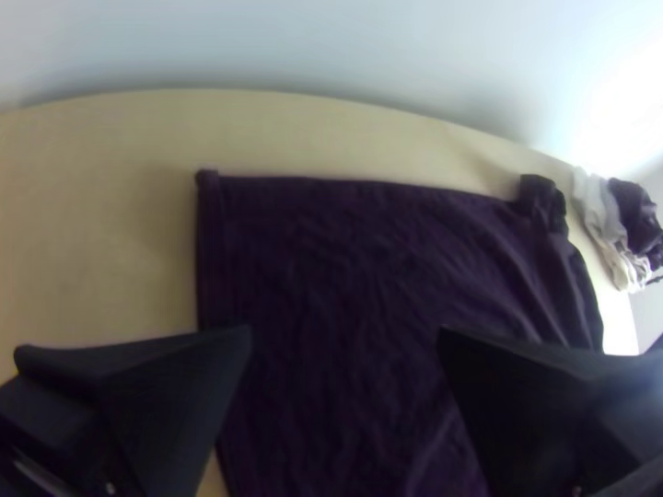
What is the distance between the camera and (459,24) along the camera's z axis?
0.36 m

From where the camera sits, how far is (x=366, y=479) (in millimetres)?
209

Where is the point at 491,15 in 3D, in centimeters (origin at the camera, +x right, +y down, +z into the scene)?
(23.8, -35.8, 34.0)

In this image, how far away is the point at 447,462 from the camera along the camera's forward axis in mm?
239

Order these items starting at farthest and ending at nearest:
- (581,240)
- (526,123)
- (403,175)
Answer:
(526,123)
(581,240)
(403,175)

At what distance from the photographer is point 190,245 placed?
0.23 meters

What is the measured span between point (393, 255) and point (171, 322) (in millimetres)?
204

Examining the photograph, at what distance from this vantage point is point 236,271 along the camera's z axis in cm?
23.8

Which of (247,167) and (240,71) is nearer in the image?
(247,167)

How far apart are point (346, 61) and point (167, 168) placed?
0.31 meters

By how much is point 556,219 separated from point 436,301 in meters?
0.28

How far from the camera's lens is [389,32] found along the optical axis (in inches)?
14.64

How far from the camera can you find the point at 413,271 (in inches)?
11.89

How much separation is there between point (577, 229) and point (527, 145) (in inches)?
13.11

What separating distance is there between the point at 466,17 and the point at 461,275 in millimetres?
379

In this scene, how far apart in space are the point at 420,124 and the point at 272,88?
8.80 inches

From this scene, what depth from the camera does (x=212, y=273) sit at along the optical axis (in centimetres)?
23.1

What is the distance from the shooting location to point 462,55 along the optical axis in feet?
1.40

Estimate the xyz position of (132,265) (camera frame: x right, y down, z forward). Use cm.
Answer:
(-15.3, 1.2, 20.9)

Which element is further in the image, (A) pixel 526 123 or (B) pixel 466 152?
(A) pixel 526 123

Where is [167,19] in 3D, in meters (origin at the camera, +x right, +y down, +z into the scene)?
(-0.200, -0.275, 0.269)

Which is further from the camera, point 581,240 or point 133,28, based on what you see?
point 581,240

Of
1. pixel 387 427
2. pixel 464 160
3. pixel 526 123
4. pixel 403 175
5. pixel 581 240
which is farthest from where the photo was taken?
pixel 526 123
